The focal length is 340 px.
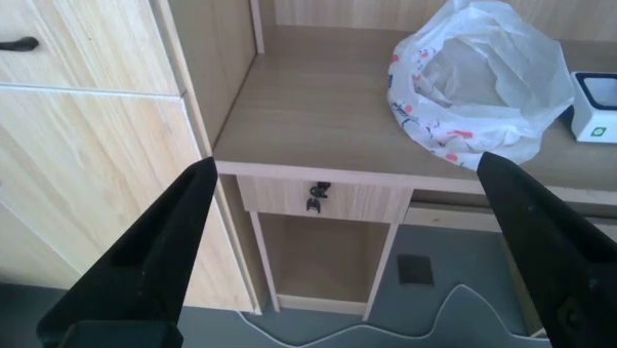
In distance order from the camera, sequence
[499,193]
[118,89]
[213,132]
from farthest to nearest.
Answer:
[213,132] > [118,89] > [499,193]

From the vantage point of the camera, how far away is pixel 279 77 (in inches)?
25.60

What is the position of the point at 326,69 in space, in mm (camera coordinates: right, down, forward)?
(36, -205, 668)

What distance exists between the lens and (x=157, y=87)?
1.392ft

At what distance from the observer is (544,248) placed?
8.8 cm

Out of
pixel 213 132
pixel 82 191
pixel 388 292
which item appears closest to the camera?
pixel 213 132

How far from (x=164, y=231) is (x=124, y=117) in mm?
440

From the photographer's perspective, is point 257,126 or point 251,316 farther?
point 251,316

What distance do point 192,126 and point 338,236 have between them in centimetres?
67.4

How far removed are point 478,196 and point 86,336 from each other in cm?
58.1

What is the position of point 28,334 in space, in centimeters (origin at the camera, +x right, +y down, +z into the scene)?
(-79.5, 45.4, 96.0)

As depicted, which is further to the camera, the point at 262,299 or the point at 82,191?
the point at 262,299

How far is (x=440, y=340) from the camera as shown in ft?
3.129

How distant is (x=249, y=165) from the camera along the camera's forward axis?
507 millimetres

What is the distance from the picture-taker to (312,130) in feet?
1.815

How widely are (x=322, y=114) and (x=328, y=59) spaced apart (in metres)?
0.174

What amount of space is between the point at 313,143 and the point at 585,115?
1.419 feet

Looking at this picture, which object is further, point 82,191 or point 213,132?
point 82,191

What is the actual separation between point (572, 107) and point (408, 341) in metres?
0.729

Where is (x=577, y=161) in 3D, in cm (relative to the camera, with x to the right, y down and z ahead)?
(42.4, -1.9, 52.0)

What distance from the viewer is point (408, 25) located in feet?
2.490

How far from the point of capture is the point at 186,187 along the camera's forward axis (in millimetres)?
109

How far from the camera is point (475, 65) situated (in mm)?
641
